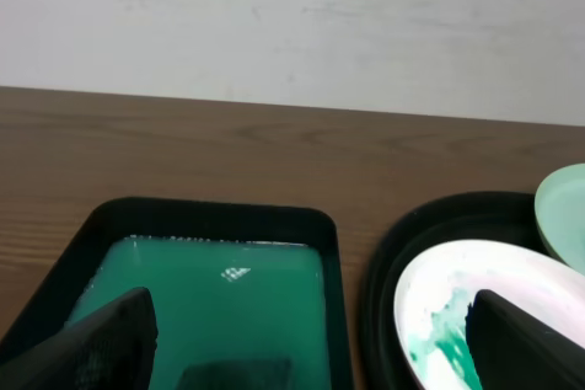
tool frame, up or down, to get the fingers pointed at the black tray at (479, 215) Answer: Down.
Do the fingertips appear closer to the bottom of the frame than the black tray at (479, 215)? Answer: Yes.
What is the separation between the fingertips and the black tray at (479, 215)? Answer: 35 cm.
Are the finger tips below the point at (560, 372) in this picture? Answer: No.
